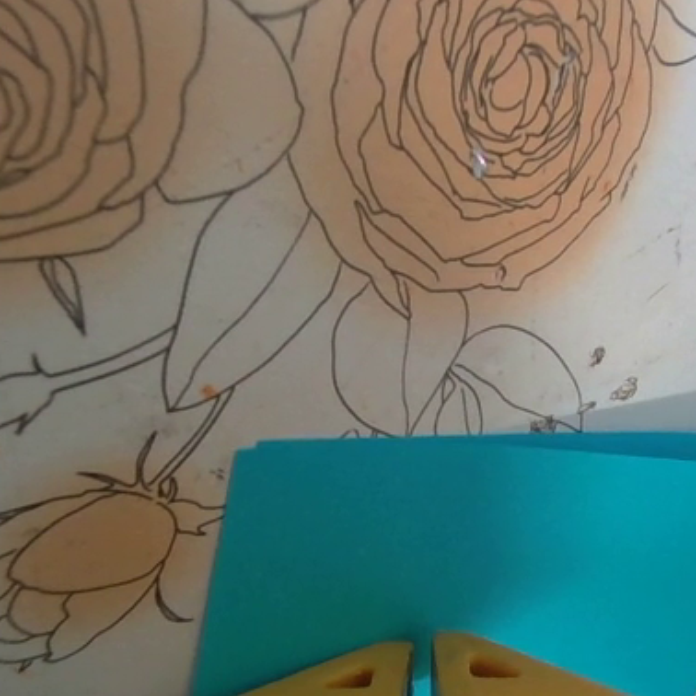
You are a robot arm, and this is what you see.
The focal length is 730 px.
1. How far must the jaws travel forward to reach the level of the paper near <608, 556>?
1.3 centimeters
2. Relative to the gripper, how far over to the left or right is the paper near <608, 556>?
right 2.6 centimeters
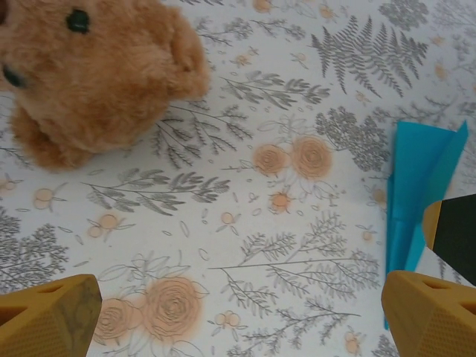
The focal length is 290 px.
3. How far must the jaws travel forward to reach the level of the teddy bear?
9.3 centimeters
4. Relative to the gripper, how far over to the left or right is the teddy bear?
left 7.7 centimeters
